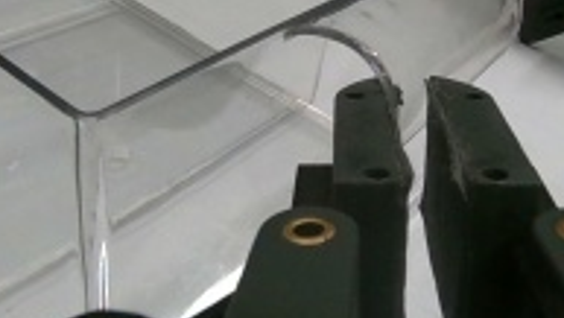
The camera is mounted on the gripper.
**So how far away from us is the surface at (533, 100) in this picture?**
about 28.8 centimeters

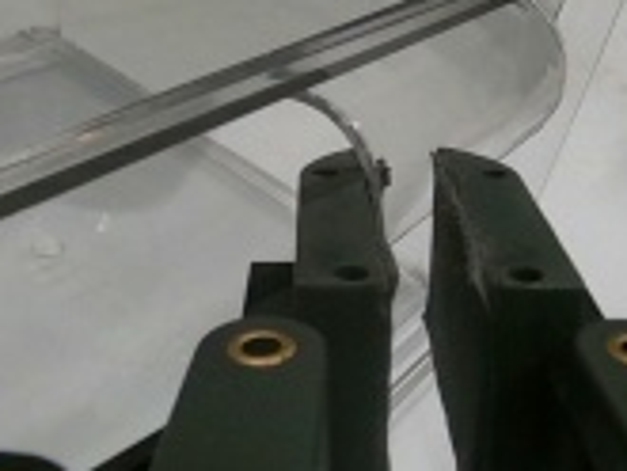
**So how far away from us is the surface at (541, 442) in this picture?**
about 8.1 centimeters

